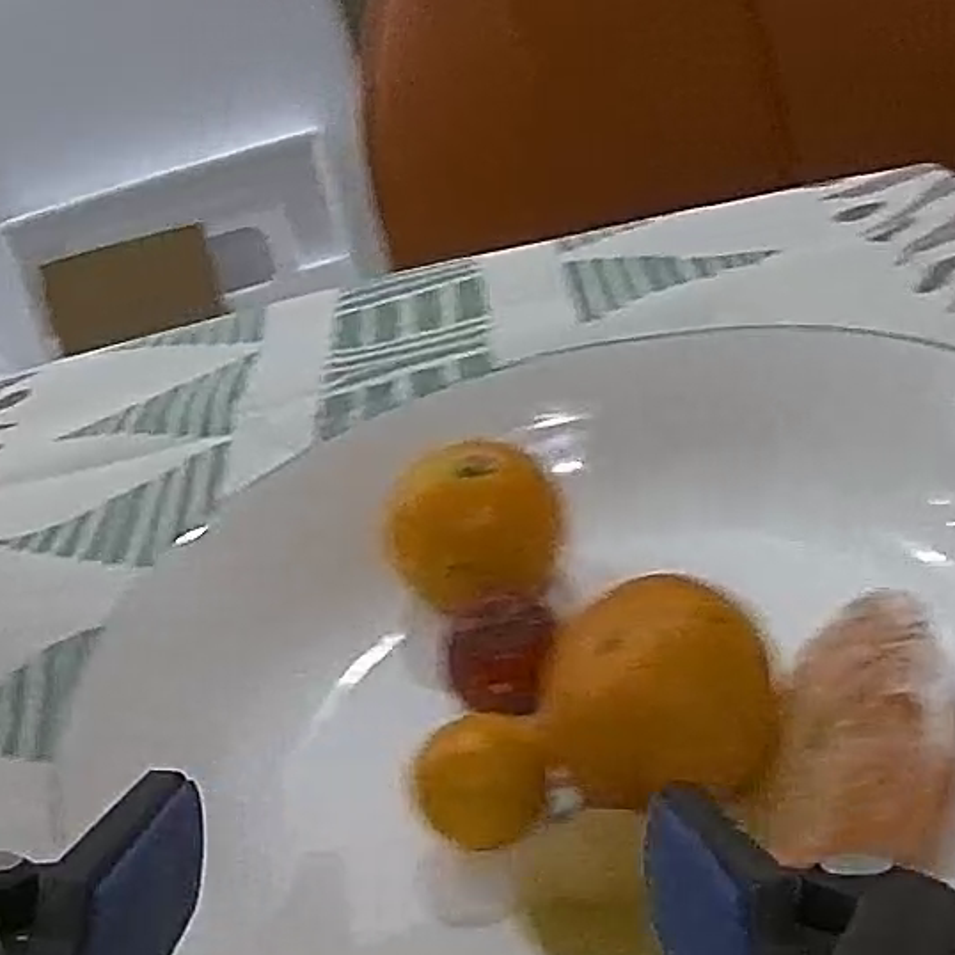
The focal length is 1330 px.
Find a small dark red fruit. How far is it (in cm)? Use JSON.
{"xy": [499, 652], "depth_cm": 25.4}
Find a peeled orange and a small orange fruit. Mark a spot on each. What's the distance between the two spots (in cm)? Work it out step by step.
Peeled orange: at (868, 728), depth ~ 19.9 cm
Small orange fruit: at (481, 781), depth ~ 22.2 cm
Offset across the image ~ 6.1 cm
Depth offset = 22.2 - 19.9 = 2.3 cm
Straight-line distance = sqrt(offset across the image**2 + depth offset**2) = sqrt(6.1**2 + 2.3**2) = 6.5 cm
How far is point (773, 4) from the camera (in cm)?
71.0
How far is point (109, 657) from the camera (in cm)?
25.8
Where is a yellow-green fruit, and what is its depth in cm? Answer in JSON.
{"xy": [588, 891], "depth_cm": 19.0}
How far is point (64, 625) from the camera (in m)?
0.333
